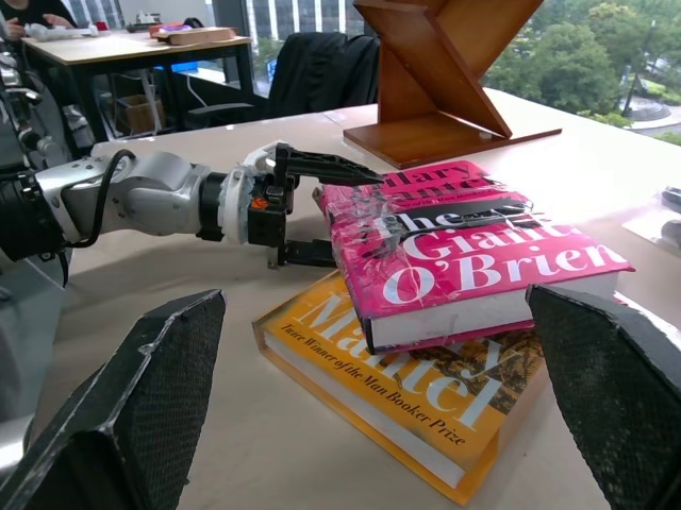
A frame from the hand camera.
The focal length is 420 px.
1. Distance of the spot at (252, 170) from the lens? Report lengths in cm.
32 cm
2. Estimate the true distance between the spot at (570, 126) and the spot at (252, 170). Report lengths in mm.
540 mm
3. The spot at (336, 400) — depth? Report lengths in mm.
248 mm
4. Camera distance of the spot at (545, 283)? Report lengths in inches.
9 in
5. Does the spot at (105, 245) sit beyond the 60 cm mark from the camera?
Nope
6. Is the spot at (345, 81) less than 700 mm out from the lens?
Nope
